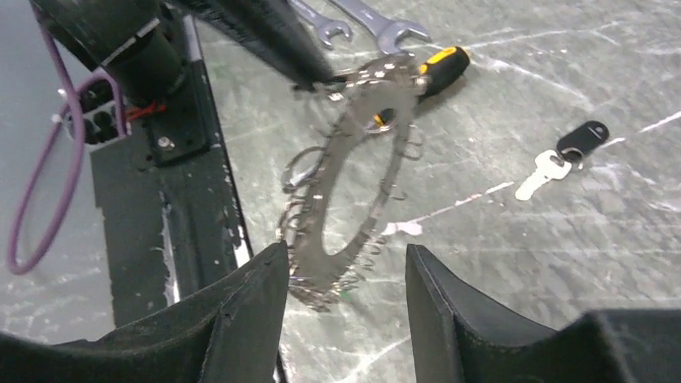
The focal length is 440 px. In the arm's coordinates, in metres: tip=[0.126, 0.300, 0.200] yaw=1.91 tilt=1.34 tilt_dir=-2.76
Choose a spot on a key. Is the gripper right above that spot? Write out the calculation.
Key: at (551, 168)
Where the gripper would land: (398, 342)
Error right in the image ≈ 0.127 m
Error up in the image ≈ 0.132 m
Image right, in the arm's axes = (cos(yaw), sin(yaw)) = (cos(1.91), sin(1.91)) = (-0.333, 0.943)
Image up, in the arm's axes = (-sin(yaw), cos(yaw)) = (-0.943, -0.333)
Move = error right × image right + error up × image up = 0.127 × (-0.333, 0.943) + 0.132 × (-0.943, -0.333) = (-0.167, 0.076) m
Target = tip + move = (0.126, 0.300) + (-0.167, 0.076) = (-0.041, 0.376) m
Distance to move = √((-0.167)² + 0.076²) = 0.183 m
Lined up (within 0.02 m)? 0.183 ≥ 0.02, so no
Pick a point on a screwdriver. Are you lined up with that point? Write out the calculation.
Screwdriver: at (444, 66)
Where the gripper would land: (398, 342)
Error right in the image ≈ 0.049 m
Error up in the image ≈ 0.222 m
Image right, in the arm's axes = (cos(yaw), sin(yaw)) = (cos(1.91), sin(1.91)) = (-0.333, 0.943)
Image up, in the arm's axes = (-sin(yaw), cos(yaw)) = (-0.943, -0.333)
Move = error right × image right + error up × image up = 0.049 × (-0.333, 0.943) + 0.222 × (-0.943, -0.333) = (-0.226, -0.028) m
Target = tip + move = (0.126, 0.300) + (-0.226, -0.028) = (-0.100, 0.272) m
Distance to move = √((-0.226)² + (-0.028)²) = 0.228 m
Lined up (within 0.02 m)? 0.228 ≥ 0.02, so no
